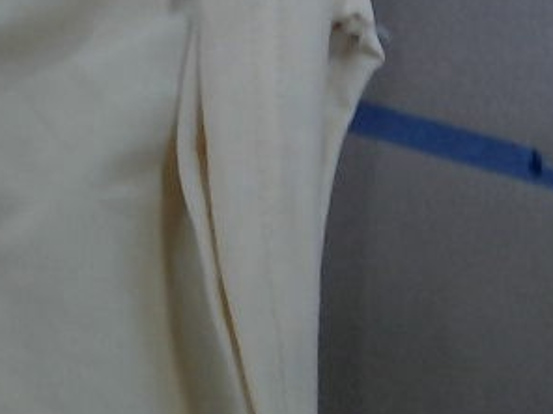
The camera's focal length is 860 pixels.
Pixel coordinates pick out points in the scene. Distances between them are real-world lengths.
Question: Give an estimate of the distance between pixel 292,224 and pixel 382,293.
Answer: 0.035 metres

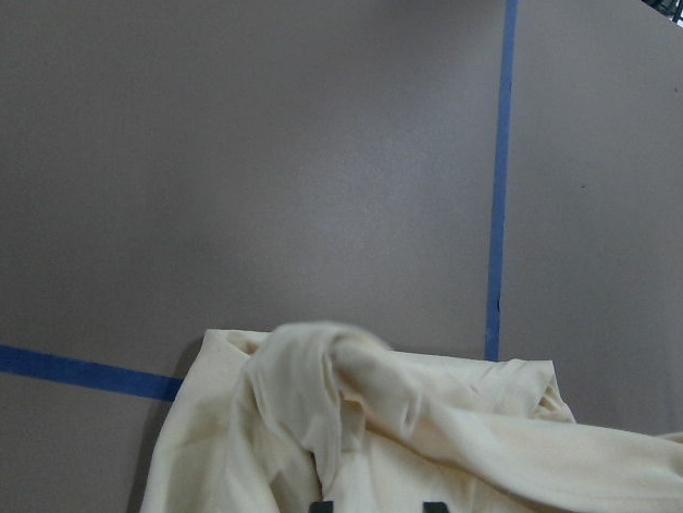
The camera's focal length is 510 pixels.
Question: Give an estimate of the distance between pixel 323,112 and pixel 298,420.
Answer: 0.168 metres

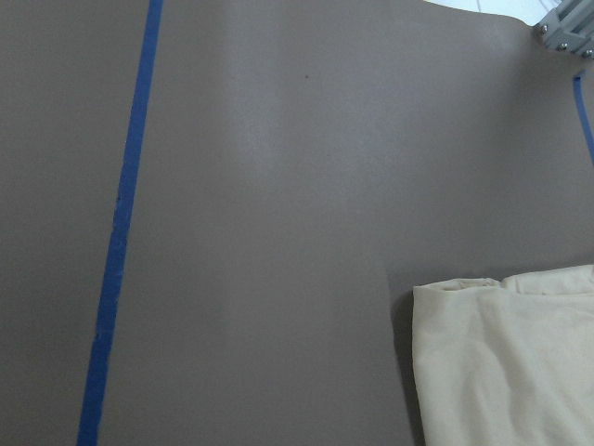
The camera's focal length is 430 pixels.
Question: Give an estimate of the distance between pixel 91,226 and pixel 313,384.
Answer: 0.163 metres

